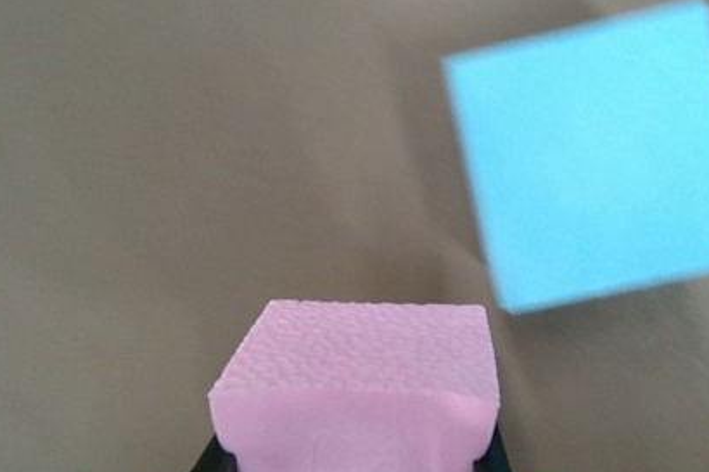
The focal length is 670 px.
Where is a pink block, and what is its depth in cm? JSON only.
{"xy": [355, 408], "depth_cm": 13.4}
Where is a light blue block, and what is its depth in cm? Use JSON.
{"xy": [597, 132], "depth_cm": 14.9}
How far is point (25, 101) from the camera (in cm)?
22.0
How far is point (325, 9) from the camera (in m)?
0.21
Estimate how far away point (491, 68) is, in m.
0.15
